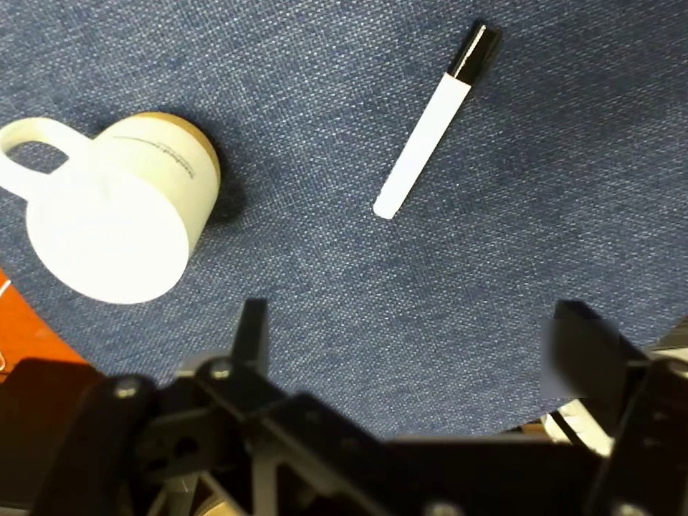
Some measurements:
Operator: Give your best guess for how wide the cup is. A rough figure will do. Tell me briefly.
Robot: Probably around 105 mm.
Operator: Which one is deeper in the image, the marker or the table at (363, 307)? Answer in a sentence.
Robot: The table lies farther out.
